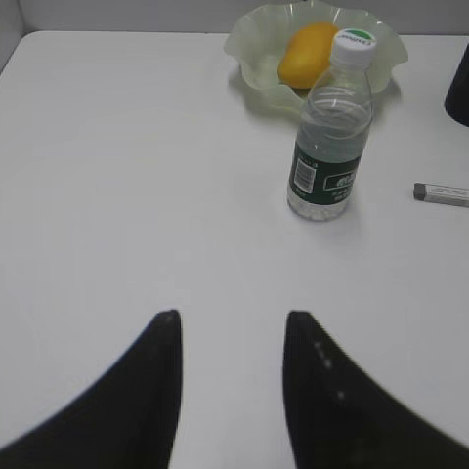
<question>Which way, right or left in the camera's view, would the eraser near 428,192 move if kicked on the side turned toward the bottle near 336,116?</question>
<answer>Right</answer>
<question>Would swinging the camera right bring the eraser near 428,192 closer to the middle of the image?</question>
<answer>Yes</answer>
